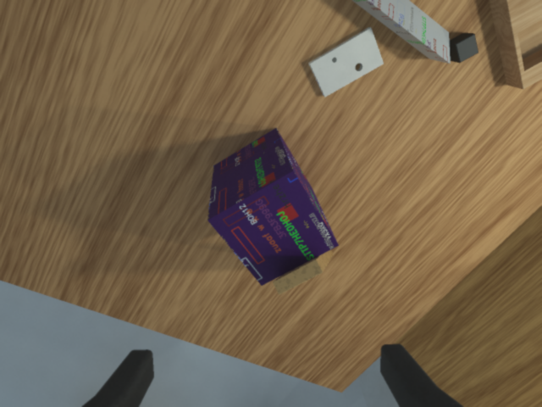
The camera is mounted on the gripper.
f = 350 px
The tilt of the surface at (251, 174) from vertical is 0 deg.
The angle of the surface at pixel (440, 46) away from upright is 36 deg.
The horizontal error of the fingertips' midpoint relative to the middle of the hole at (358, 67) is 16 cm.
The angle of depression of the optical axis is 61 deg.
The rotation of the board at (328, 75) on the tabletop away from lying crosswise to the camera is 29 deg.
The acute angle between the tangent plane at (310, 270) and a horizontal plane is 37 deg.
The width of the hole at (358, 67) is 1 cm.
